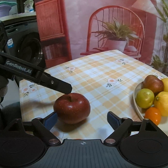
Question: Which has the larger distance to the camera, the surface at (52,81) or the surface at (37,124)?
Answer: surface at (52,81)

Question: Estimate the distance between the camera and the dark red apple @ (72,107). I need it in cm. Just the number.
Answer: 14.3

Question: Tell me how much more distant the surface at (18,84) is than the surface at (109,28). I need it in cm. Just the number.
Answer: 28.8

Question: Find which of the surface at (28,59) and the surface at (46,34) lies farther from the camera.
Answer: surface at (28,59)

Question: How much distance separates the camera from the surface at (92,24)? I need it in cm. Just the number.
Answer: 53.3

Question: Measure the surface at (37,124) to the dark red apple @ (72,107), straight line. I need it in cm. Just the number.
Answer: 7.4

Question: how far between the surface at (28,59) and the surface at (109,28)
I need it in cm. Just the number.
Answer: 89.6

